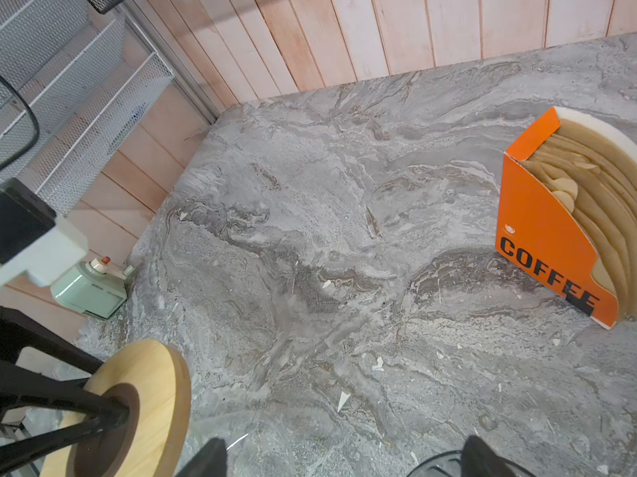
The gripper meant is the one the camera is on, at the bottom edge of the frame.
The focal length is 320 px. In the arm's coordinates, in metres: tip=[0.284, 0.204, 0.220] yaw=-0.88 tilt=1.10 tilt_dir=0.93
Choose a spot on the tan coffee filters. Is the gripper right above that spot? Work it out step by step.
Tan coffee filters: pixel (608, 207)
Spot straight below the gripper: (428, 473)
Offset right in the image ≈ 0.148 m
Offset up in the image ≈ 0.146 m
Image right, in the arm's axes = (cos(yaw), sin(yaw)) = (cos(-0.88), sin(-0.88)) = (0.637, -0.771)
Image up, in the arm's axes = (-sin(yaw), cos(yaw)) = (0.771, 0.637)
Move = offset right × image right + offset up × image up = 0.148 × (0.637, -0.771) + 0.146 × (0.771, 0.637) = (0.207, -0.021) m
Goal = tip + move = (0.284, 0.204) + (0.207, -0.021) = (0.491, 0.183) m
Distance to move = √(0.207² + (-0.021)²) = 0.208 m
Lined up (within 0.02 m)? 0.208 ≥ 0.02, so no
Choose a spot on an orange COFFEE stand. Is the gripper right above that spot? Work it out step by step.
Orange COFFEE stand: pixel (543, 231)
Spot straight below the gripper: (428, 473)
Offset right in the image ≈ 0.109 m
Offset up in the image ≈ 0.147 m
Image right, in the arm's axes = (cos(yaw), sin(yaw)) = (cos(-0.88), sin(-0.88)) = (0.637, -0.771)
Image up, in the arm's axes = (-sin(yaw), cos(yaw)) = (0.771, 0.637)
Move = offset right × image right + offset up × image up = 0.109 × (0.637, -0.771) + 0.147 × (0.771, 0.637) = (0.183, 0.010) m
Goal = tip + move = (0.284, 0.204) + (0.183, 0.010) = (0.467, 0.214) m
Distance to move = √(0.183² + 0.010²) = 0.183 m
Lined up (within 0.02 m)? 0.183 ≥ 0.02, so no
